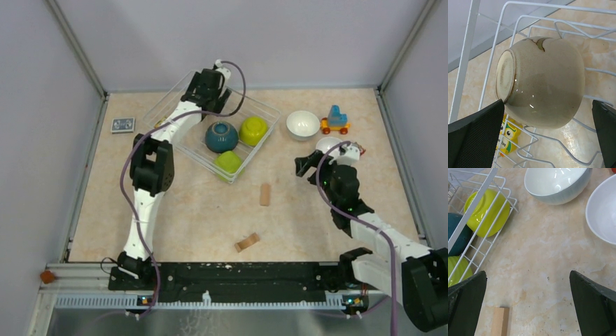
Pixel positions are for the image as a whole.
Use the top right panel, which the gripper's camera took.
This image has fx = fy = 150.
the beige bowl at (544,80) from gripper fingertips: 2.7 cm
